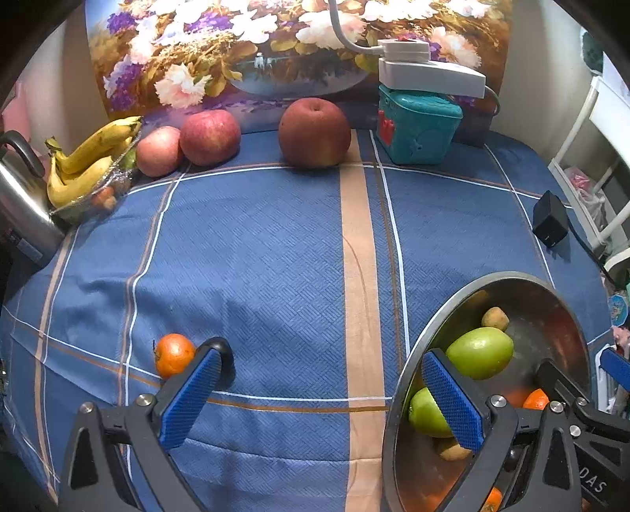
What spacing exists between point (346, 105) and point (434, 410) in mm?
336

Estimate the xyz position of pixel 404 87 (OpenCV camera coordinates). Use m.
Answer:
(0.085, -0.189, 0.175)

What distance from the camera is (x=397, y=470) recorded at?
0.352 feet

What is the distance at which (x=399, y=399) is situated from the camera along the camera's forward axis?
123 mm

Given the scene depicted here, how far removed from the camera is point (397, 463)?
11.1 centimetres

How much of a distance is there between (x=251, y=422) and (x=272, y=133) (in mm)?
330

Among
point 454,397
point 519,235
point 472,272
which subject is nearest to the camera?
point 454,397

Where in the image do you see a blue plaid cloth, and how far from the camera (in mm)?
(256, 252), 198 mm

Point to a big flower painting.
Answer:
[275,43]

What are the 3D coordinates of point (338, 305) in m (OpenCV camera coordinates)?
(0.014, 0.020, 0.177)

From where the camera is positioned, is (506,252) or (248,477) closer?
(248,477)

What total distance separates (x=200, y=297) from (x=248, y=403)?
9.2 centimetres

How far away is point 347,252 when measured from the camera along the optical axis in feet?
0.638

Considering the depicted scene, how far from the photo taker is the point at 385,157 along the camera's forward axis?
25.4 cm

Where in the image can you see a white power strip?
(428, 73)

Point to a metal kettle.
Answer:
(19, 196)

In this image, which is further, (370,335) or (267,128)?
(267,128)

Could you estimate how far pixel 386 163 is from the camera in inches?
9.75

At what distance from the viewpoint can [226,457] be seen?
0.133 metres

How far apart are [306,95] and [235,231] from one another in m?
0.202

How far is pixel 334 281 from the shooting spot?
18.5cm

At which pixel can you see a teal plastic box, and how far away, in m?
(417,126), 0.198 m
